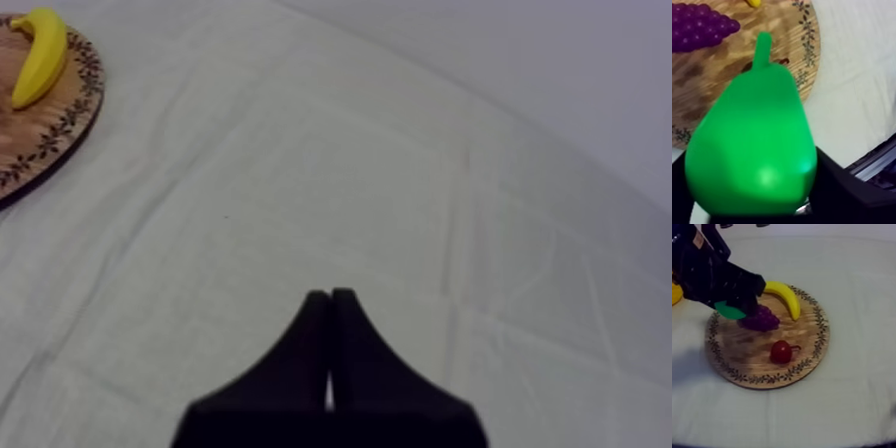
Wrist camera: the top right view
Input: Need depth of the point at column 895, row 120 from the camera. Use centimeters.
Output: Approx. 46.2 centimeters
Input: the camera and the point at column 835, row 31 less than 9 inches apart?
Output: No
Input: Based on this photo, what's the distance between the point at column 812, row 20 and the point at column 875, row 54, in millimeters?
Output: Approx. 150 millimeters
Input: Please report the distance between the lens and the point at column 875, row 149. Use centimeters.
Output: Approx. 47.3 centimeters
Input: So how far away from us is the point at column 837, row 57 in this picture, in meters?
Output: Approx. 0.386 meters
